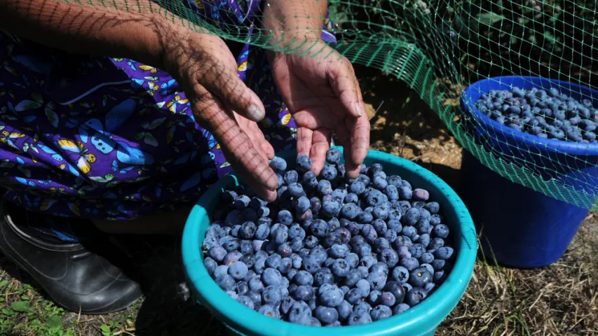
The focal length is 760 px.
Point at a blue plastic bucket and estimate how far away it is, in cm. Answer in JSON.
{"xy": [516, 204], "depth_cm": 104.6}
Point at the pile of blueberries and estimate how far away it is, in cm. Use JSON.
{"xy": [329, 245], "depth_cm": 84.9}
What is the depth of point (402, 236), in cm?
86.5
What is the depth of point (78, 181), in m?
0.97
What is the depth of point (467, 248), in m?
0.81
